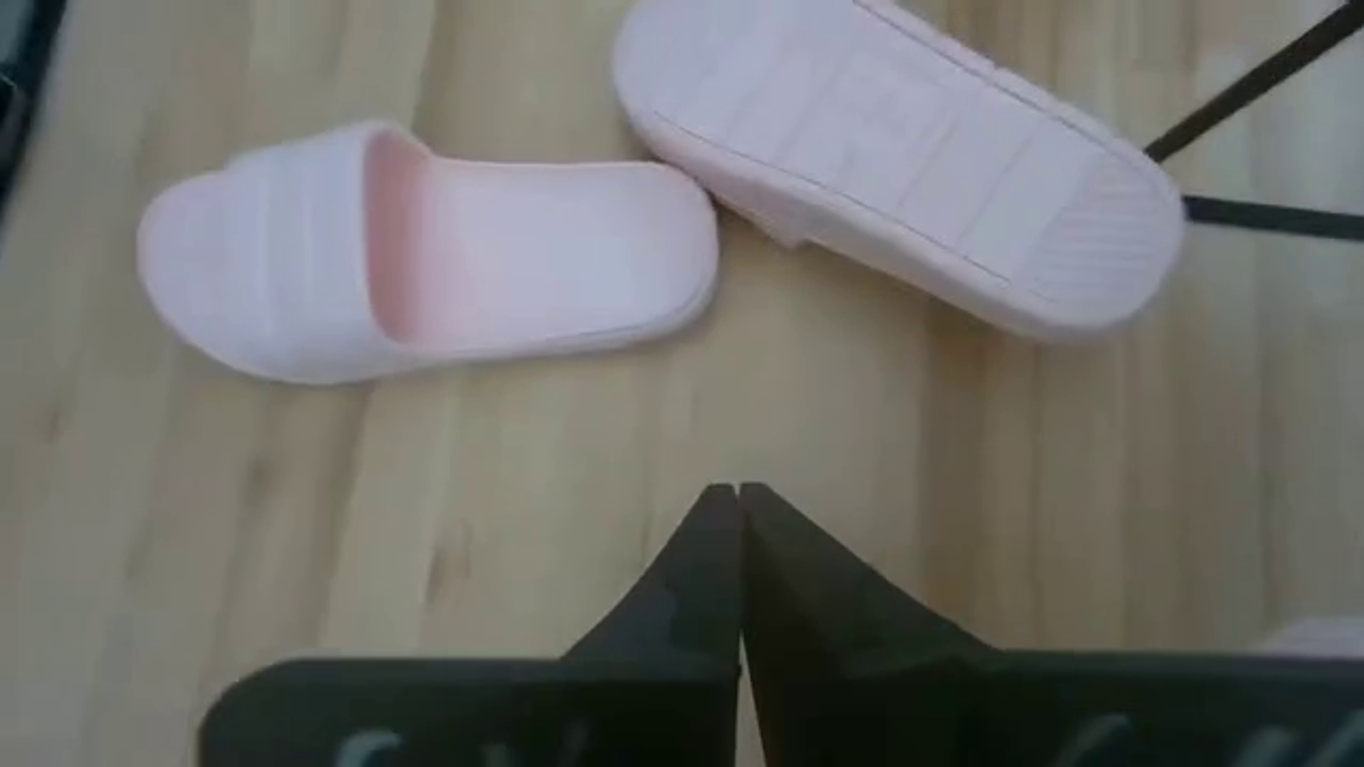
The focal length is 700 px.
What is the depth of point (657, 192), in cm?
29.2
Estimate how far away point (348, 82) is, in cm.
34.3
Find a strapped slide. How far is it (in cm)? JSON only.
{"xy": [356, 258], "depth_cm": 26.0}
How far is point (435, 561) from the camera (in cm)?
29.7
